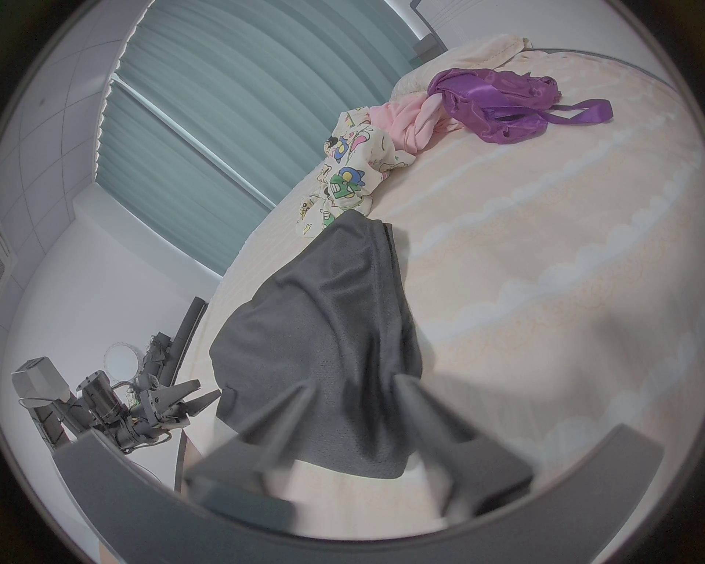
Work out how far point column 363, row 127 is from the camera's viewpoint.
220 millimeters
In this photo, does point column 232, row 143 lie less than 500 millimeters from the point the shot was taken from? Write 1 for yes and 0 for no.
0
Estimate the camera's range to point column 288, row 141.
1253 millimeters
